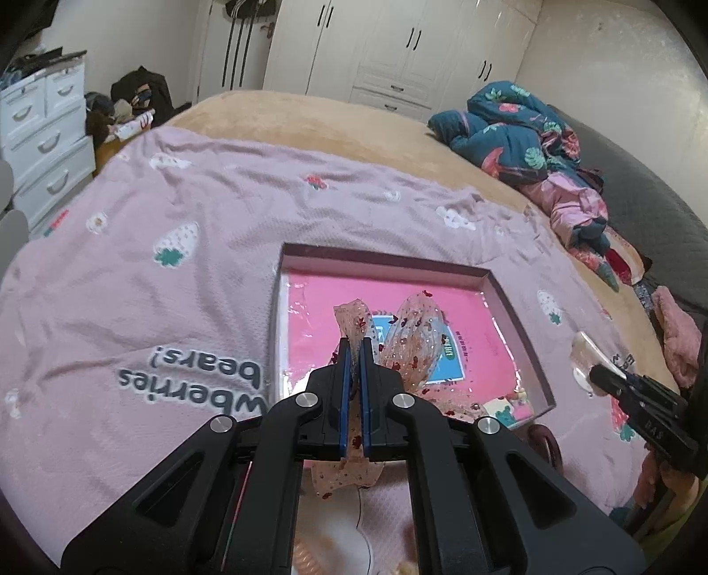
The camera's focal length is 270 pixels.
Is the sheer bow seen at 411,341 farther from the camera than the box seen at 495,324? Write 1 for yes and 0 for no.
0
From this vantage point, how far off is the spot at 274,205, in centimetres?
Somewhere near 37.6 centimetres.
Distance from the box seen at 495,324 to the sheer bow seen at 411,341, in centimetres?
Looks like 27.4 centimetres.
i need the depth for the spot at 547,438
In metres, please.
I'd estimate 0.220 metres.
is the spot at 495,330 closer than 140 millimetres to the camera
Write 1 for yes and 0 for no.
0
